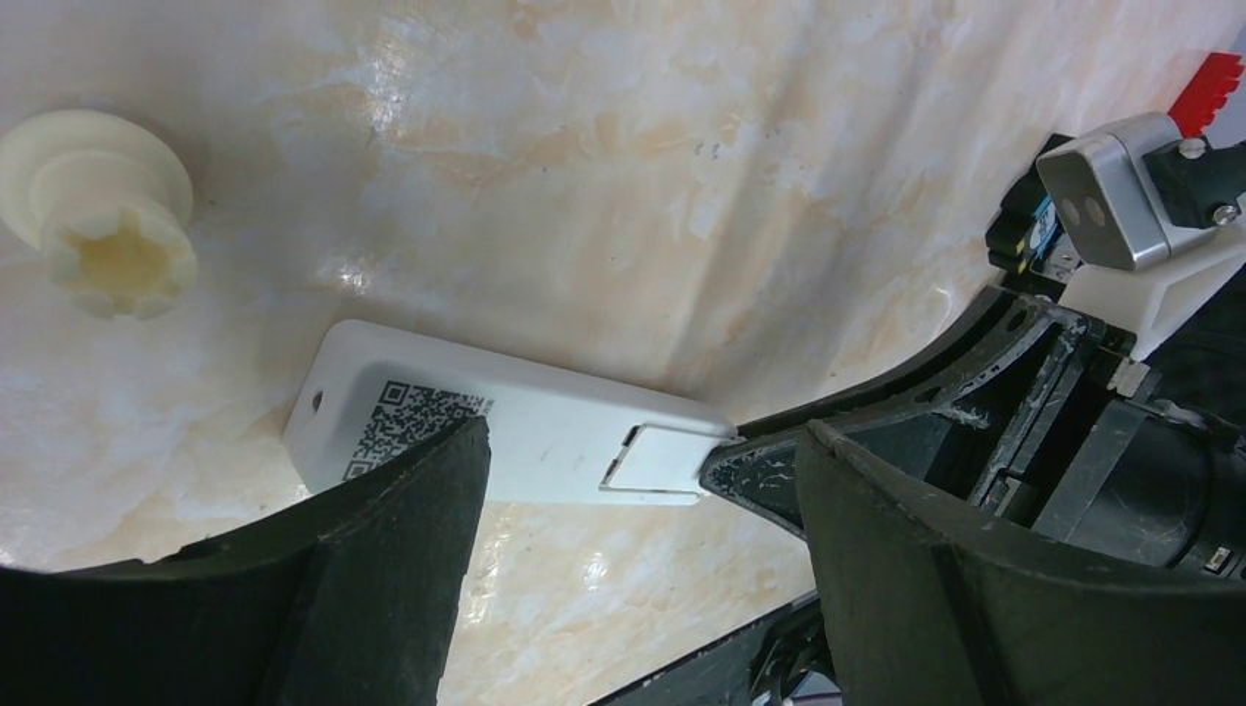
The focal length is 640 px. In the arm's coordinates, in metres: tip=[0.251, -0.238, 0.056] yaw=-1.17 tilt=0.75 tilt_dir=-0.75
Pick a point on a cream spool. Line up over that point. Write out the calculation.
Cream spool: at (100, 214)
Where the gripper would land: (565, 382)
Gap right in the picture ≈ -0.075 m
Gap up in the picture ≈ 0.071 m
Picture right, in the arm's axes = (cos(yaw), sin(yaw)) = (cos(-1.17), sin(-1.17)) = (0.390, -0.921)
Picture up, in the arm's axes = (-sin(yaw), cos(yaw)) = (0.921, 0.390)
Move = gap right × picture right + gap up × picture up = -0.075 × (0.390, -0.921) + 0.071 × (0.921, 0.390) = (0.036, 0.097) m
Target = tip + move = (0.251, -0.238) + (0.036, 0.097) = (0.287, -0.141) m
Distance to move = √(0.036² + 0.097²) = 0.103 m
Already lined up (within 0.02 m)? 0.103 ≥ 0.02, so no
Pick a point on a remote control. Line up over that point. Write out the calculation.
Remote control: at (544, 434)
Where the gripper would land: (565, 382)
Gap right in the picture ≈ -0.009 m
Gap up in the picture ≈ -0.013 m
Picture right, in the arm's axes = (cos(yaw), sin(yaw)) = (cos(-1.17), sin(-1.17)) = (0.390, -0.921)
Picture up, in the arm's axes = (-sin(yaw), cos(yaw)) = (0.921, 0.390)
Move = gap right × picture right + gap up × picture up = -0.009 × (0.390, -0.921) + (-0.013) × (0.921, 0.390) = (-0.015, 0.003) m
Target = tip + move = (0.251, -0.238) + (-0.015, 0.003) = (0.236, -0.235) m
Distance to move = √((-0.015)² + 0.003²) = 0.015 m
Already lined up (within 0.02 m)? 0.015 < 0.02, so yes
